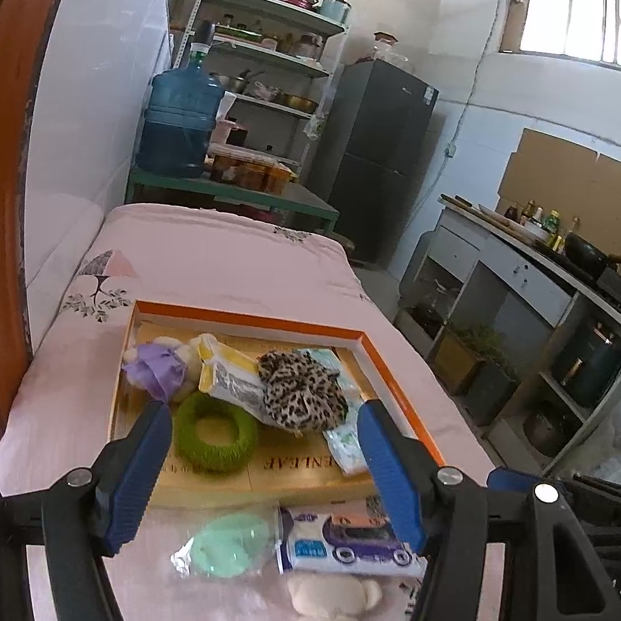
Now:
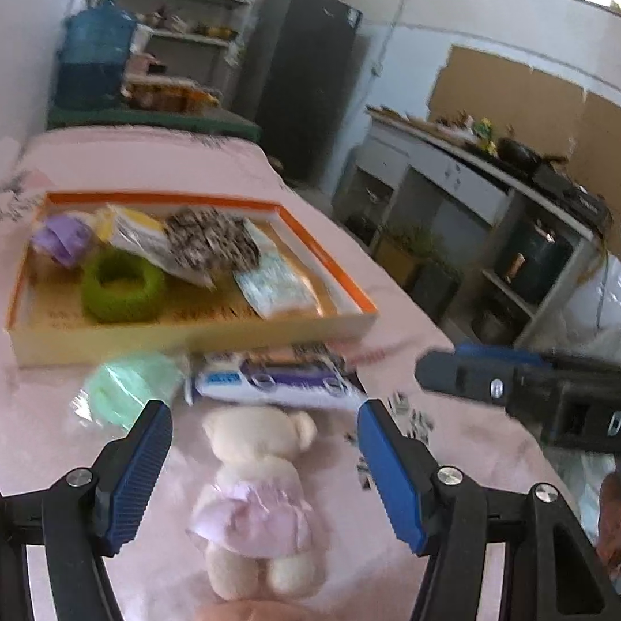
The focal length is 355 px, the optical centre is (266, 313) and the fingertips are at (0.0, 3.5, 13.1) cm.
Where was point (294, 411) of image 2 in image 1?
[366, 579]
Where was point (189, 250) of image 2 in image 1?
[286, 409]
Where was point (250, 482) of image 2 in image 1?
out of view
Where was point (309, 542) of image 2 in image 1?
out of view
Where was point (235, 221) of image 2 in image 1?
[328, 373]
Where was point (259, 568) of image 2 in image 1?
out of view
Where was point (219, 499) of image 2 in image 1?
out of view
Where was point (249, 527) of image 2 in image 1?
out of view
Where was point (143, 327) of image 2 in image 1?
[235, 478]
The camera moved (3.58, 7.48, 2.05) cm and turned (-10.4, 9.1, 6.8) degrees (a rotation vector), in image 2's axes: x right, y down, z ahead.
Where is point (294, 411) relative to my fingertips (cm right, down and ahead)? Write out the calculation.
In image 1: (366, 579)
Lens distortion: too large to triangulate
Depth by eye ≈ 19.1 cm
Right of the camera ≈ 1.6 cm
Down from the camera ≈ 5.5 cm
Offset = (right, down, depth) - fingertips = (1.6, 5.5, 19.1) - (0.0, 3.5, 13.1) = (1.6, 2.0, 6.0) cm
Between the fingers? no
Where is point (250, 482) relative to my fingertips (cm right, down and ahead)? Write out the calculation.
In image 1: out of view, so can't triangulate
Depth by eye ≈ 15.1 cm
Right of the camera ≈ -0.7 cm
Down from the camera ≈ 7.8 cm
Offset = (right, down, depth) - fingertips = (-0.7, 7.8, 15.1) - (0.0, 3.5, 13.1) = (-0.7, 4.3, 2.0) cm
Between the fingers? no
